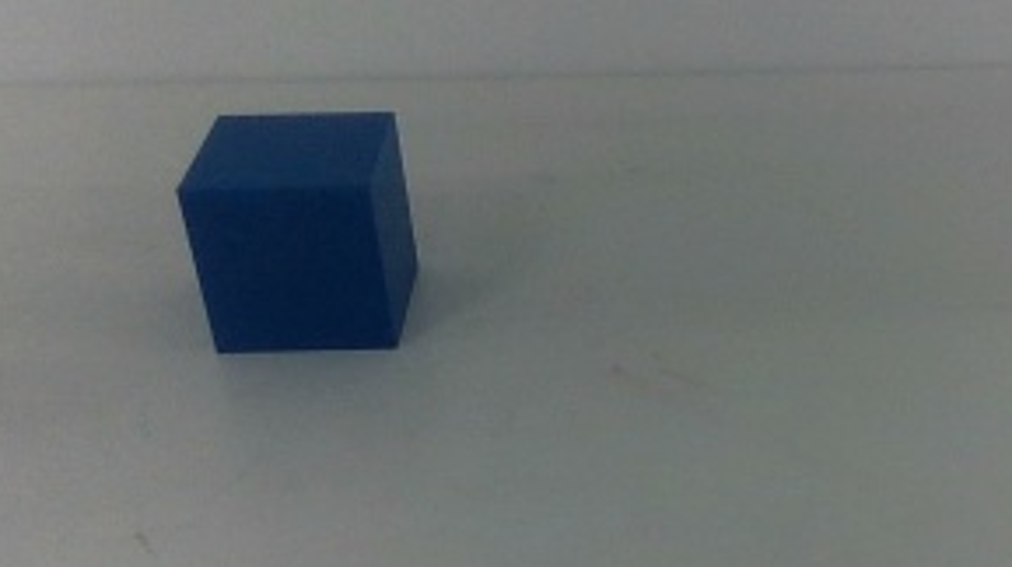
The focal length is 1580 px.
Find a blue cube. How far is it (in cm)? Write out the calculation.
Pixel: (295, 229)
Edges: (293, 113), (302, 347)
Size in pixels = √((302 − 293)² + (347 − 113)²) = 234 px
Real size ≈ 6.8 cm
Depth = focal length × real size / size in pixels = 1580 × 6.8 / 234 = 45.9 cm
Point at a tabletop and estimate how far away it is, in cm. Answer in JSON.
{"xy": [929, 456], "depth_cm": 41.4}
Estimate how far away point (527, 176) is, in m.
0.555
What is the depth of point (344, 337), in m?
0.457
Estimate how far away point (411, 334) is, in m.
0.468
